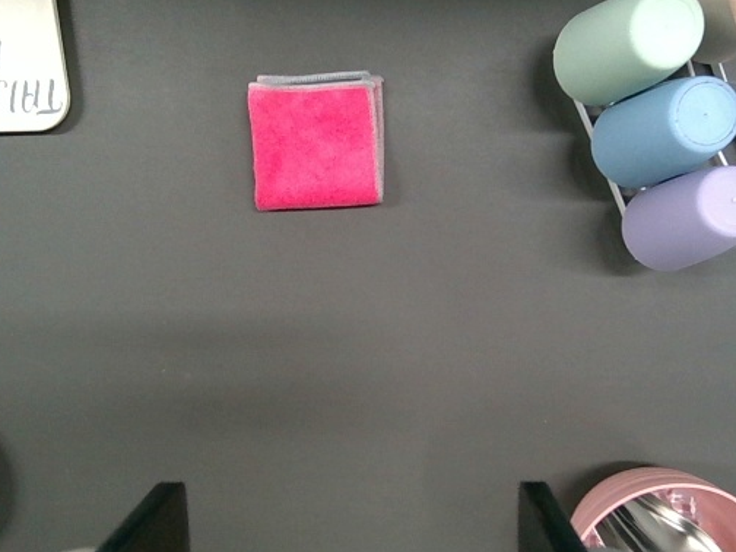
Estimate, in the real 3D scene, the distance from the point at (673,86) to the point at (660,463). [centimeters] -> 40
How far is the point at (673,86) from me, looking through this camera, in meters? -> 0.40
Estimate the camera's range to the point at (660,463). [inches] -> 23
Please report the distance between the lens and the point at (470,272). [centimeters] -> 56
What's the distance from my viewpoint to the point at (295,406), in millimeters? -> 597
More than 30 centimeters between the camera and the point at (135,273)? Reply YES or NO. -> YES
